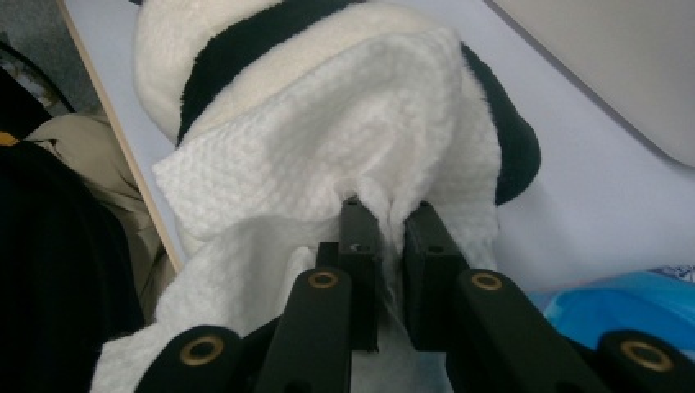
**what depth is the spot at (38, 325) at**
Depth: 0.272 m.

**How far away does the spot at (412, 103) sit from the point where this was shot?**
Approximately 0.103 m.

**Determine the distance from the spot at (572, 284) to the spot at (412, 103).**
0.172 m

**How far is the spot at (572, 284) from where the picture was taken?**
The depth is 0.206 m.

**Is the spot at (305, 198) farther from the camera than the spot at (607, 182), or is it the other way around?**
The spot at (607, 182) is deeper.

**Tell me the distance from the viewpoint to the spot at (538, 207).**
0.220 m, roughly.

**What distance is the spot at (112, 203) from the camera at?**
Close to 0.363 m.

